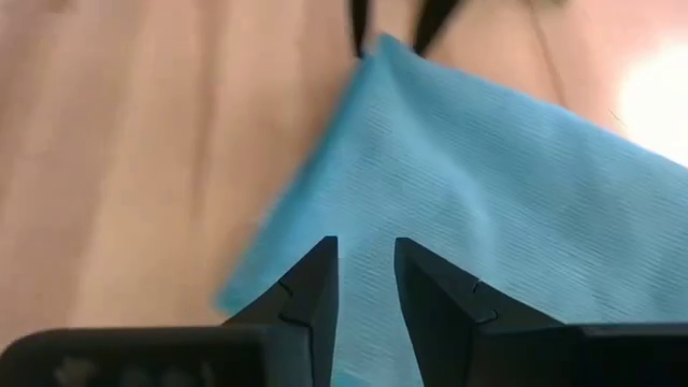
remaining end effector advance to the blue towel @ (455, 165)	6.7 centimetres
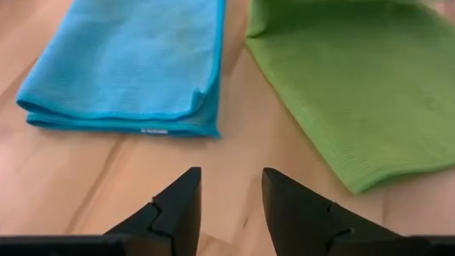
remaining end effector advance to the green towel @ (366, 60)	15.8 centimetres
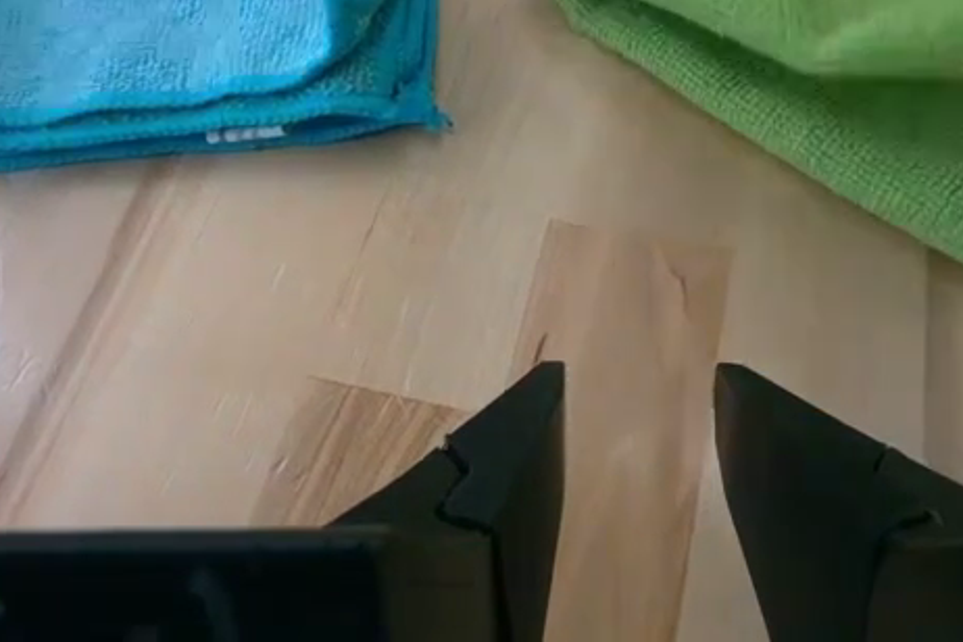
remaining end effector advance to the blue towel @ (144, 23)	8.9 centimetres
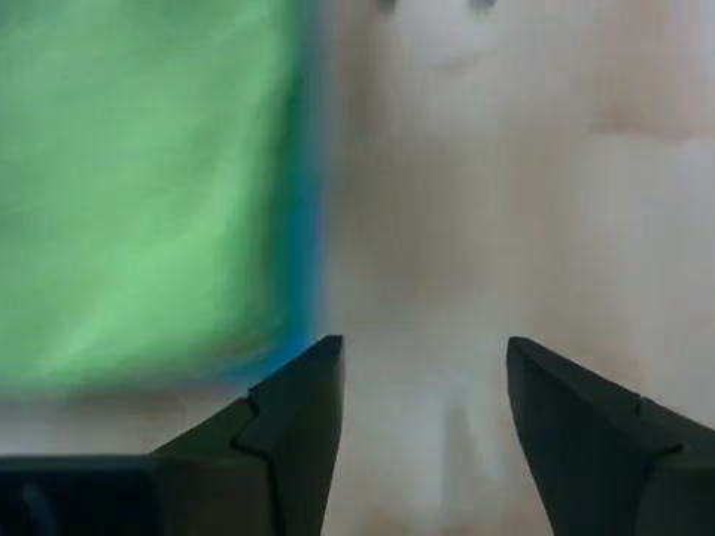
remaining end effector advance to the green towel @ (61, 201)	5.7 centimetres
